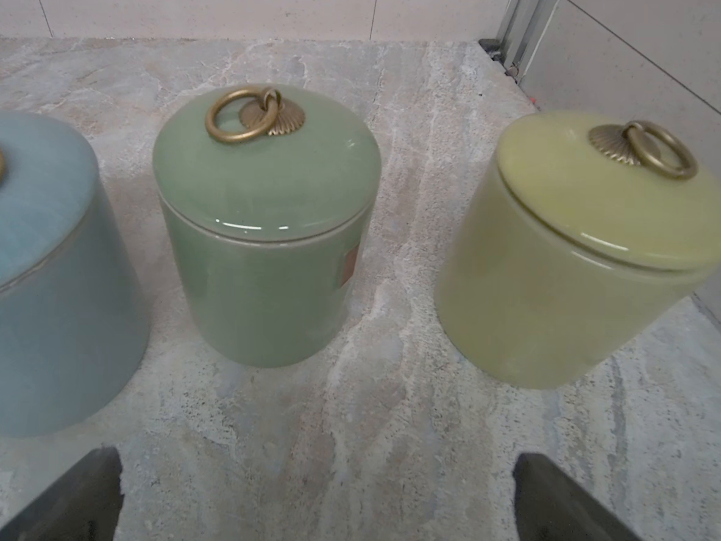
### width of the yellow-green canister at (602, 224)? Use centimetres.
Around 7.7cm

### Say the depth of the yellow-green canister at (602, 224). Use centimetres.
Around 12.7cm

